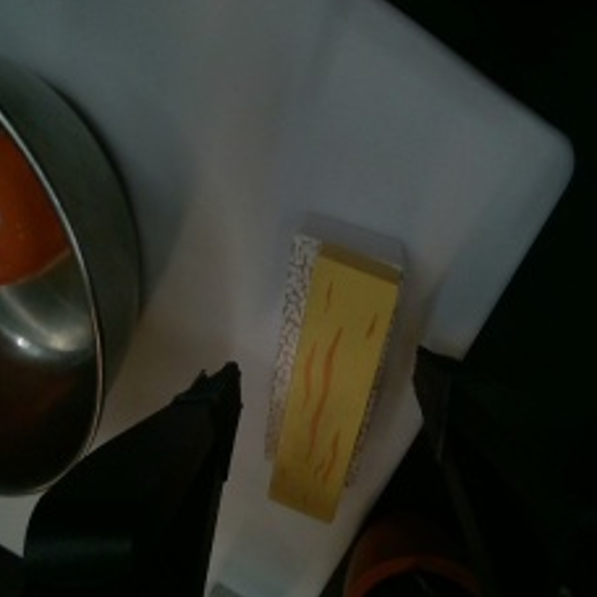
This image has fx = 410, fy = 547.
the yellow block how wide

Roughly 2.5 cm.

